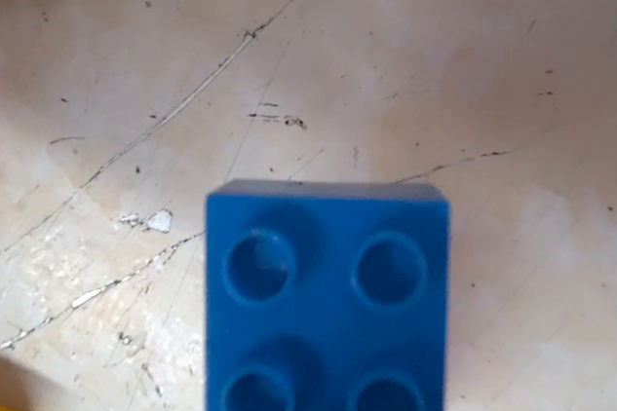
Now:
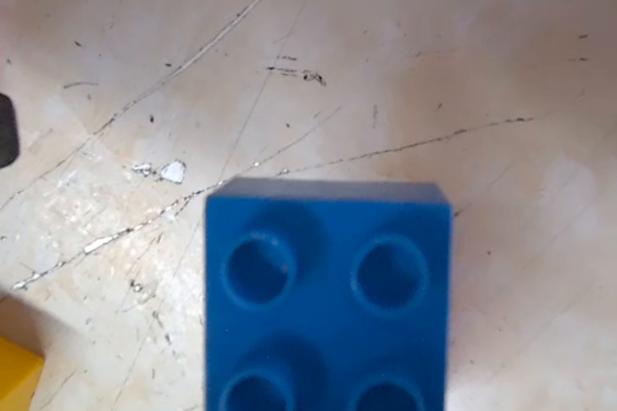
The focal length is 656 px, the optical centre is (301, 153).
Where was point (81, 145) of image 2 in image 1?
[67, 199]
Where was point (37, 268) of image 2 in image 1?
[24, 325]
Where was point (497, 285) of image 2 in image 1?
[483, 317]
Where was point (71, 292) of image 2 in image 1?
[59, 348]
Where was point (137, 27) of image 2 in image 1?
[122, 81]
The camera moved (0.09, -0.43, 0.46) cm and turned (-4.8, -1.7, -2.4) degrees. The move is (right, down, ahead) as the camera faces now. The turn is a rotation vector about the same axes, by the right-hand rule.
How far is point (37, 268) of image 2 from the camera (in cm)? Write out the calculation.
In image 1: (24, 325)
Lens distortion: small, but non-square pixels can throw off triangulation
Estimated depth ~ 19.9 cm
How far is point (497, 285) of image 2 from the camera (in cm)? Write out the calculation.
In image 1: (483, 317)
Lens distortion: small, but non-square pixels can throw off triangulation
Estimated depth ~ 17.6 cm
